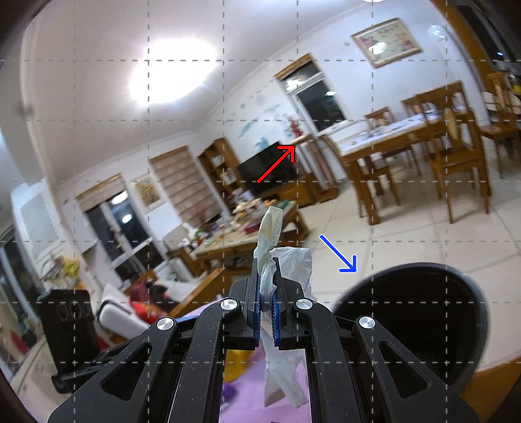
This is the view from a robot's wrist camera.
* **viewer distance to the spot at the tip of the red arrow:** 3.31 m
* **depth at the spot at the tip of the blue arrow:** 1.52 m
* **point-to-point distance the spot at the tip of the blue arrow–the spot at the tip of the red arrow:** 2.44 m
